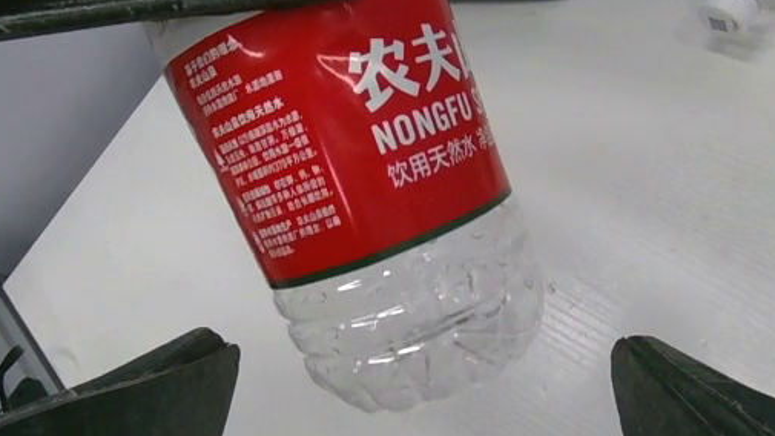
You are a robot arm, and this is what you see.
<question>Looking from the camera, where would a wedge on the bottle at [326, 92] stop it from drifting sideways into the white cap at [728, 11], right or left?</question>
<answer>right</answer>
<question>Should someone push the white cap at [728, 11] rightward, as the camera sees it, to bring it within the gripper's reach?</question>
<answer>no</answer>
